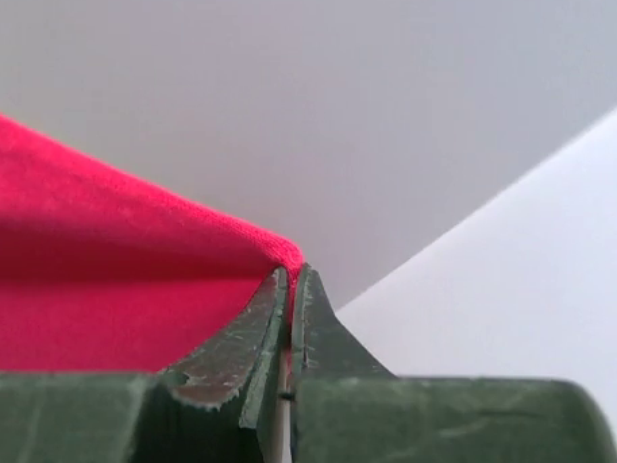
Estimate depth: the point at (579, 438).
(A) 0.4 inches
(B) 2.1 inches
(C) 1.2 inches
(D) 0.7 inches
(C)
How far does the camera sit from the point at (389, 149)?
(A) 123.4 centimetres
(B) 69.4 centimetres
(B)
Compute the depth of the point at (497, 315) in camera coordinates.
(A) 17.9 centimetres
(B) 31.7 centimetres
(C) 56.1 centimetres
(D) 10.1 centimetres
(C)
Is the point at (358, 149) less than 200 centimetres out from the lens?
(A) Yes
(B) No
(A)
